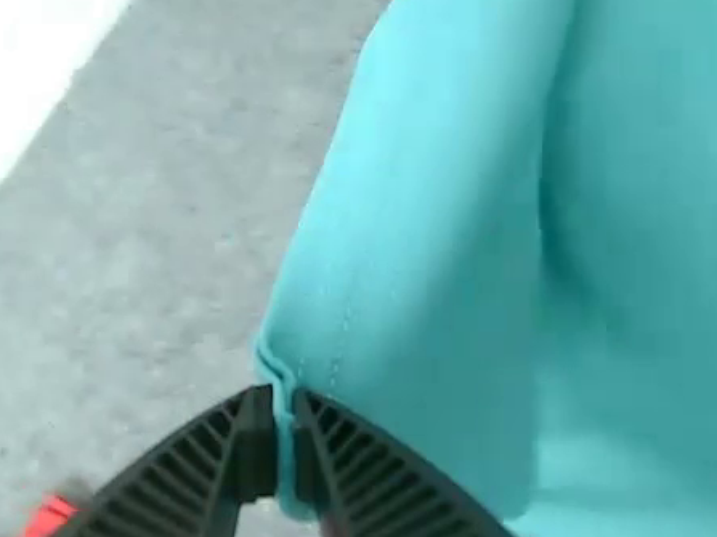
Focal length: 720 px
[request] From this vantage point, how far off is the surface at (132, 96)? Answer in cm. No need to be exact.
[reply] 38 centimeters
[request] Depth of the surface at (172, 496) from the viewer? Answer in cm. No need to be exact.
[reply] 10 centimeters
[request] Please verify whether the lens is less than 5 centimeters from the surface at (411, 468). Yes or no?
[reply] no
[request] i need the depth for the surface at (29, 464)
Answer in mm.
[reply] 357 millimeters
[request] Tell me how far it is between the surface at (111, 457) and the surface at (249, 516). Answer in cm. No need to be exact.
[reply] 8 centimeters
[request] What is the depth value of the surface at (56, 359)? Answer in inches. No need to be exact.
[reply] 14 inches
